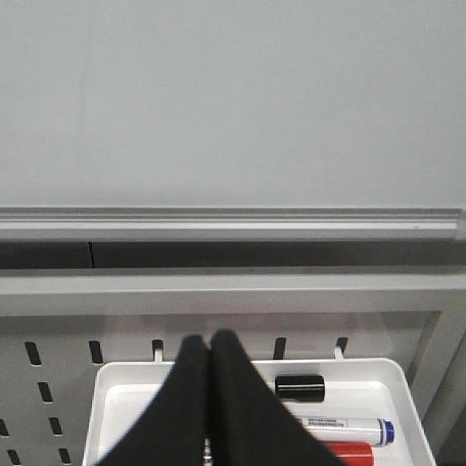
how much do we translate the arm in the plane at right angles to the fingers to target the white tray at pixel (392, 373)
(A) left 12.0 centimetres; up 13.0 centimetres (B) right 12.0 centimetres; up 13.0 centimetres (C) left 12.0 centimetres; down 13.0 centimetres (D) right 12.0 centimetres; down 13.0 centimetres
D
how much do we translate the arm in the plane at right angles to the fingers to target the blue-capped marker
(A) right 8.3 centimetres; down 14.4 centimetres (B) left 8.3 centimetres; down 14.4 centimetres (C) right 8.3 centimetres; up 14.4 centimetres (D) left 8.3 centimetres; up 14.4 centimetres
A
how much do we translate the arm in the plane at right angles to the fingers to target the black cap
(A) left 5.9 centimetres; up 13.8 centimetres (B) left 5.9 centimetres; down 13.8 centimetres (C) right 5.9 centimetres; up 13.8 centimetres (D) right 5.9 centimetres; down 13.8 centimetres
D
how much do we translate the arm in the plane at right angles to the fingers to target the whiteboard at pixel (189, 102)
(A) left 0.9 centimetres; up 4.7 centimetres (B) left 0.9 centimetres; down 4.7 centimetres
A
Compute the distance along the gripper's forward axis from the finger tips to the blue-capped marker.
(A) 43.9 centimetres (B) 25.3 centimetres (C) 14.6 centimetres
C
